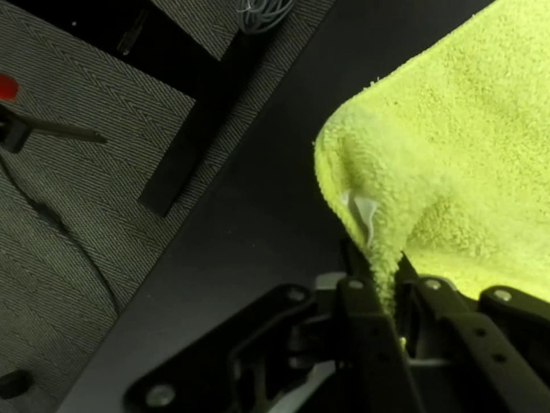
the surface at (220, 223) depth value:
23.9 centimeters.
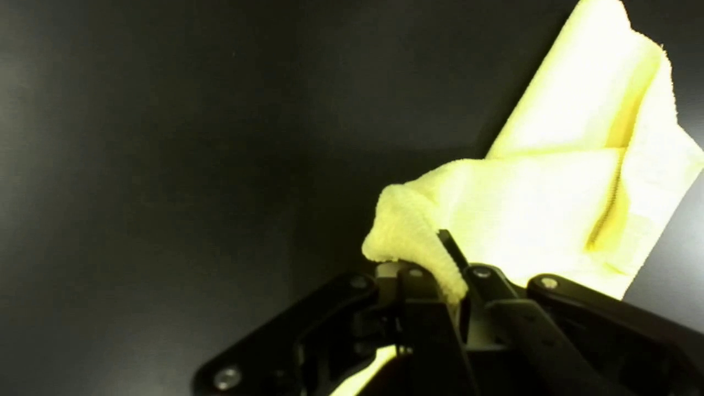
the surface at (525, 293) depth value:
12.5 centimeters.
